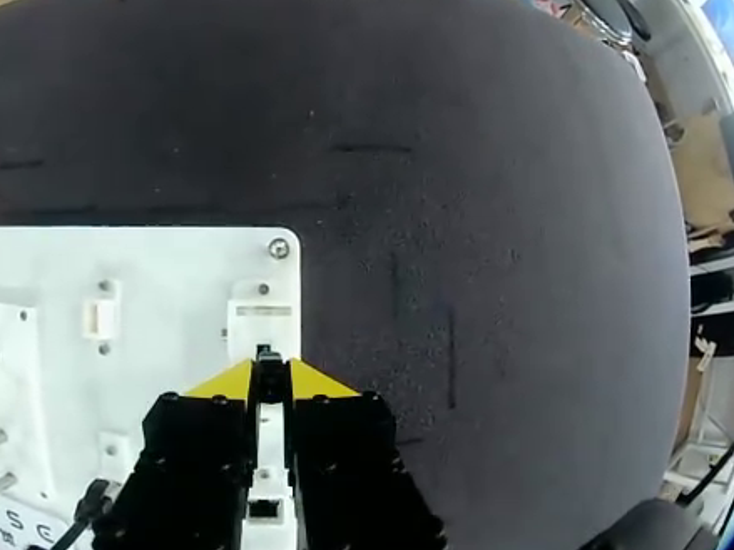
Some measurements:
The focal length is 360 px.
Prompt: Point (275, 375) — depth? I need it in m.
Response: Close to 0.107 m.

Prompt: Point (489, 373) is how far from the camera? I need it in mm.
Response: It's 195 mm away.

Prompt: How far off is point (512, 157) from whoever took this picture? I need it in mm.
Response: Depth: 212 mm.

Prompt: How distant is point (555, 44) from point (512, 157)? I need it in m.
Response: roughly 0.168 m

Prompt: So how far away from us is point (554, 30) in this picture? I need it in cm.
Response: Looks like 25.5 cm.

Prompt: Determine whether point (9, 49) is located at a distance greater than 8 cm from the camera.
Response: yes

